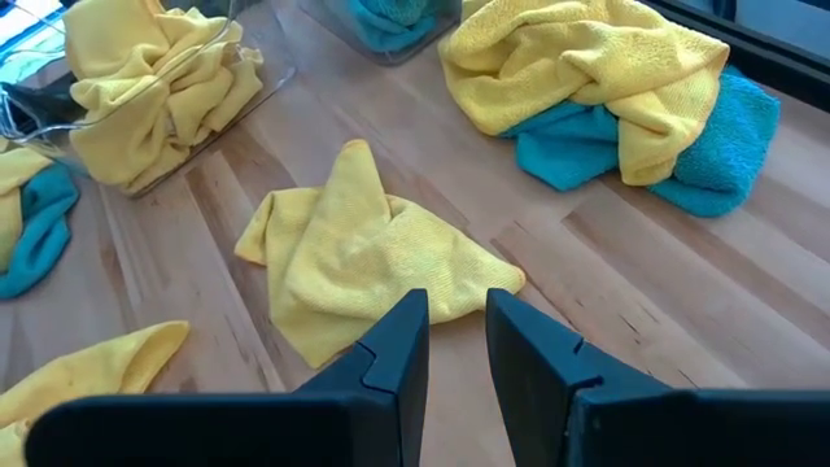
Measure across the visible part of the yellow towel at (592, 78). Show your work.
Physical span ≈ 19.2 cm
Edges: (456, 30), (705, 118)
Span in pixels = sqrt((705 - 456)^2 + (118 - 30)^2) = 264 px
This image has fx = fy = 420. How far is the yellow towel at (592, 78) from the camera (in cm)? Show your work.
Depth = focal length * physical span / span in pixels = 420 * 19.2 / 264 = 30.5 cm
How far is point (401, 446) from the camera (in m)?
0.060
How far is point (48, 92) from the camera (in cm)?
50.4
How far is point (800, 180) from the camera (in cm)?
26.9
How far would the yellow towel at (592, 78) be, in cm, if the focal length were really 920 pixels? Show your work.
Depth = focal length * physical span / span in pixels = 920 * 19.2 / 264 = 66.9 cm
